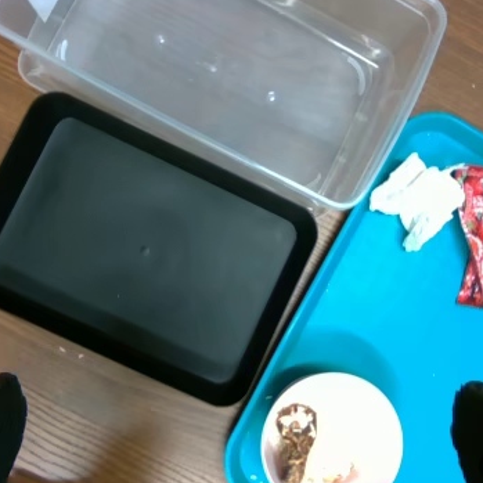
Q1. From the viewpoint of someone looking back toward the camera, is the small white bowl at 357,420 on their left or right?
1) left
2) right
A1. 1

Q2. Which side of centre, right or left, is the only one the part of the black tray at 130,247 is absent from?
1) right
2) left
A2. 1

